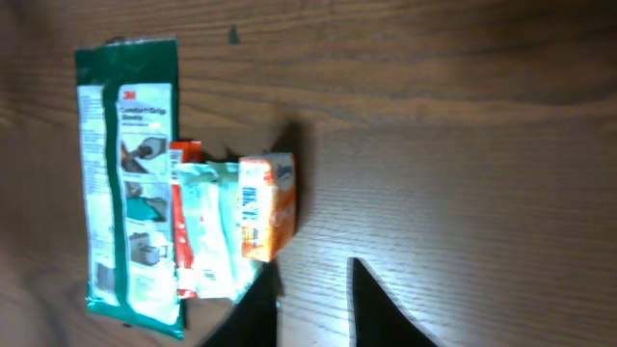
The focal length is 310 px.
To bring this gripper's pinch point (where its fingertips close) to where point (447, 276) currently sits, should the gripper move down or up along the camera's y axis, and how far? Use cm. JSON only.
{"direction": "down", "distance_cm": 4.1}

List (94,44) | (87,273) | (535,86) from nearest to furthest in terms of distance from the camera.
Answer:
(535,86) → (94,44) → (87,273)

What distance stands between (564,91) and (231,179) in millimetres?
235

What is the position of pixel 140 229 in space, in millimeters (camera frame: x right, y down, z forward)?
(-165, 58, 311)

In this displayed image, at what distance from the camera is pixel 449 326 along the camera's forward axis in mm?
229

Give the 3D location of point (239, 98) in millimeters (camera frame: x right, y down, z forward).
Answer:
(-57, -63, 270)

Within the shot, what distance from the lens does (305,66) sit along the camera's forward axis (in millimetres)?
246

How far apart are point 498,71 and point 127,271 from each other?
1.241 ft

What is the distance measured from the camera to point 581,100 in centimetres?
18.5

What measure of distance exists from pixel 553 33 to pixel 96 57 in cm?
39.3

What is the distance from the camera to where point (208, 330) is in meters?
0.318

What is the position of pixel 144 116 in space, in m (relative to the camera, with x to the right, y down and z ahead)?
(-0.154, -0.053, 0.296)

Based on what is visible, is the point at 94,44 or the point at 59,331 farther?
the point at 59,331

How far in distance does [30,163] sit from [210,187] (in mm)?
304

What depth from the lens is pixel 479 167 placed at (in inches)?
8.24

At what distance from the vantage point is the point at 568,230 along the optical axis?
0.640ft

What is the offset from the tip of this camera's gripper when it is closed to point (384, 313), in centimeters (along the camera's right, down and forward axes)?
(1.6, -0.7, -3.3)

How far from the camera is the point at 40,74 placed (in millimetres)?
366

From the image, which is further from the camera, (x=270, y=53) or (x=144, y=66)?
(x=144, y=66)

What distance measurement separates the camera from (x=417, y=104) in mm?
219

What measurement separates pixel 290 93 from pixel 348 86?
0.048 meters

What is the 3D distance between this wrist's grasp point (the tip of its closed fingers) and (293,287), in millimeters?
191

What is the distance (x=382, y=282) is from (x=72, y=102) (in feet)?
1.243

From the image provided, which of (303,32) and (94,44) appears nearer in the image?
(303,32)

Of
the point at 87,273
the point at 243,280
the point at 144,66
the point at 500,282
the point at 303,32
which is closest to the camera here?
the point at 500,282

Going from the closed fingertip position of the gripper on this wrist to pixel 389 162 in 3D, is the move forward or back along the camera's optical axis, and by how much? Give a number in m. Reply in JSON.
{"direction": "forward", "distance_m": 0.136}

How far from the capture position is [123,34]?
1.017ft
